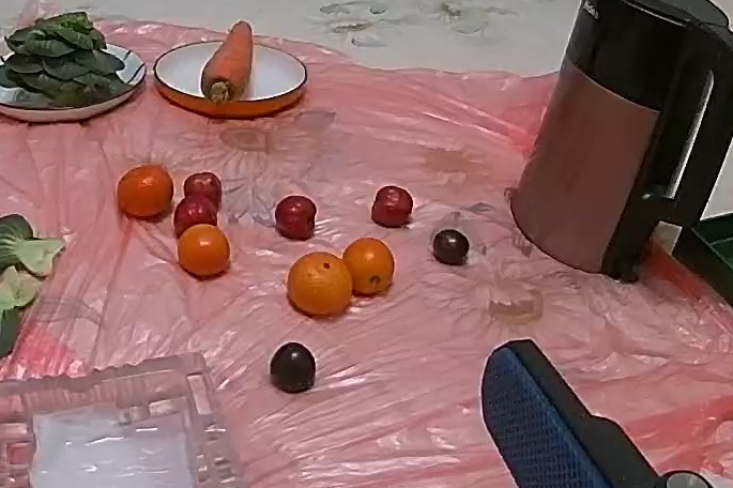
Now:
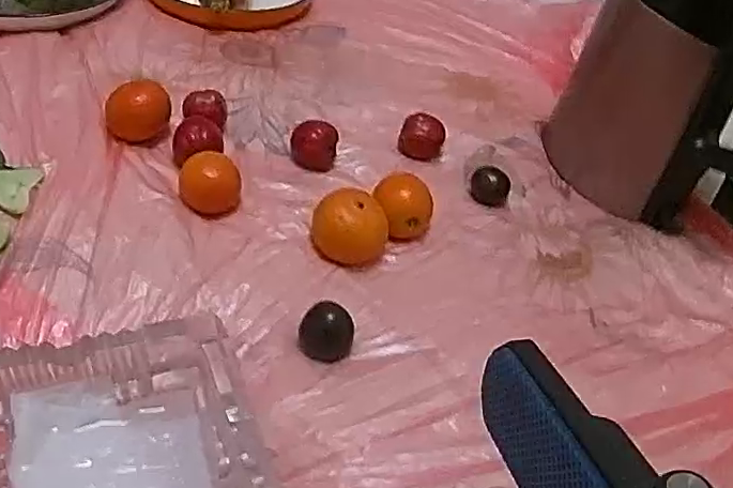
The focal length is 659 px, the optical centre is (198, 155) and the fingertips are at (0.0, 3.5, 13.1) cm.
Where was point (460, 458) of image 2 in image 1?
[398, 467]
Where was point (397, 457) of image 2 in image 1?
[345, 465]
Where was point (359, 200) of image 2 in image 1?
[325, 262]
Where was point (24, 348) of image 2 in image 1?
[45, 378]
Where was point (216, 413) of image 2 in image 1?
[199, 431]
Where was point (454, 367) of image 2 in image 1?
[401, 395]
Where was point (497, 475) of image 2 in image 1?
[433, 480]
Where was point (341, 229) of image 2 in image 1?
[311, 286]
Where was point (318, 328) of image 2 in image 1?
[285, 364]
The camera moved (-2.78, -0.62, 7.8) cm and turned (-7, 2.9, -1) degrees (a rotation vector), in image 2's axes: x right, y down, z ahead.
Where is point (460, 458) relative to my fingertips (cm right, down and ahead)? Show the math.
Same point in image 1: (398, 467)
Lens distortion: too large to triangulate
Estimated depth ≈ 25.3 cm
Right of the camera ≈ 11.6 cm
Down from the camera ≈ 13.4 cm
From the fingertips = (right, down, depth) - fingertips = (11.6, 13.4, 25.3) - (0.0, 3.5, 13.1) = (11.6, 9.9, 12.2) cm
Is that point where the fingertips would close? no
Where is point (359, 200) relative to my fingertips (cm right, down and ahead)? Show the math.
Same point in image 1: (325, 262)
Lens distortion: small
With the camera's turn undone = (325, 262) rotated by (7, -2.9, 1) degrees = (288, 182)
Parallax in x = 288 - 359 = -71 px
Pixels from centre = 288 - 198 = 90 px
Depth = (focal length · move right - pixels from centre · move ahead) / parallax = (659 · (-2.78) - 90 · 7.8) / (-71) = (-1832.02 - 702) / (-71) = -2534.02 / (-71) = 35.7 cm
Right of the camera = (x - centre x) · depth / focal length = (359 - 198) · 35.7 / 659 = 8.7 cm
Down from the camera = (y - centre y) · depth / focal length = (200 - 155) · 35.7 / 659 = 2.4 cm
From the fingertips = (right, down, depth) - fingertips = (8.7, 2.4, 35.7) - (0.0, 3.5, 13.1) = (8.7, -1.1, 22.6) cm
Is that point where the fingertips would close? no
